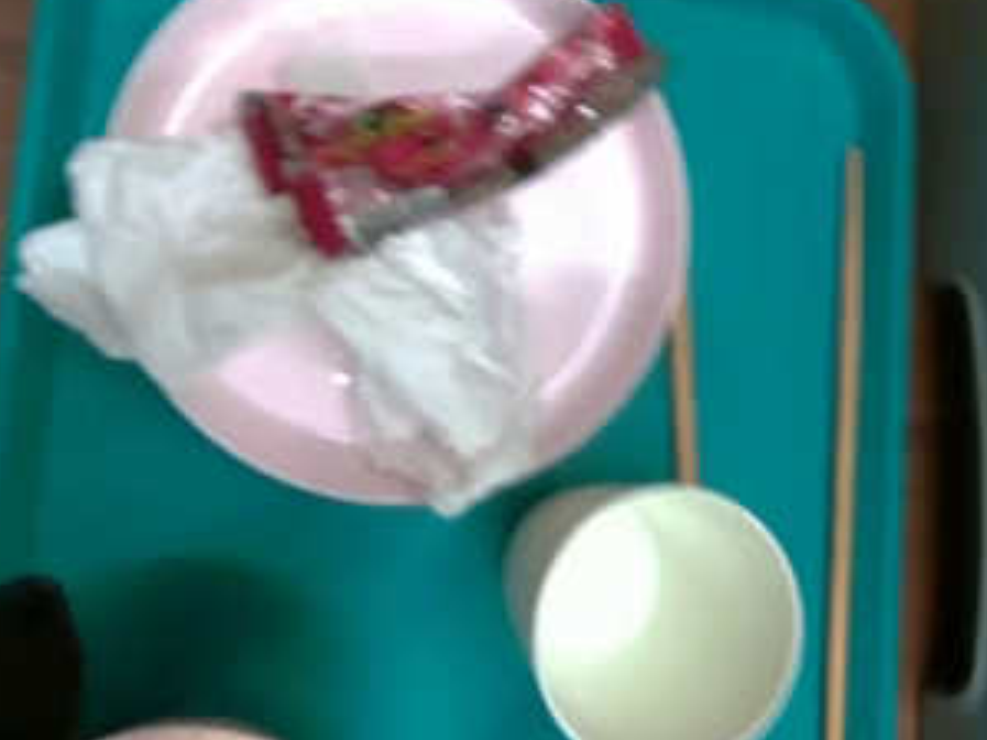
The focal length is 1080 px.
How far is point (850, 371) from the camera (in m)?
0.40
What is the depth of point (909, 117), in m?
0.41
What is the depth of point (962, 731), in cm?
38.4
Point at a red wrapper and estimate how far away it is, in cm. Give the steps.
Pixel: (377, 160)
Edges: (265, 181), (644, 90)
Size in pixels = sqrt((644 - 265)^2 + (181 - 90)^2) = 390 px
Real size ≈ 12.5 cm
Depth = focal length * real size / size in pixels = 1080 * 12.5 / 390 = 34.6 cm
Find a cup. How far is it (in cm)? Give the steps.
Pixel: (651, 573)
Edges: (519, 634), (800, 634)
Size in pixels = 800 - 519 = 281 px
Real size ≈ 7.9 cm
Depth = focal length * real size / size in pixels = 1080 * 7.9 / 281 = 30.4 cm
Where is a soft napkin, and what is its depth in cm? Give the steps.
Pixel: (179, 269)
Edges: (66, 170), (531, 384)
Size in pixels = sqrt((531 - 66)^2 + (384 - 170)^2) = 512 px
Real size ≈ 14.9 cm
Depth = focal length * real size / size in pixels = 1080 * 14.9 / 512 = 31.4 cm
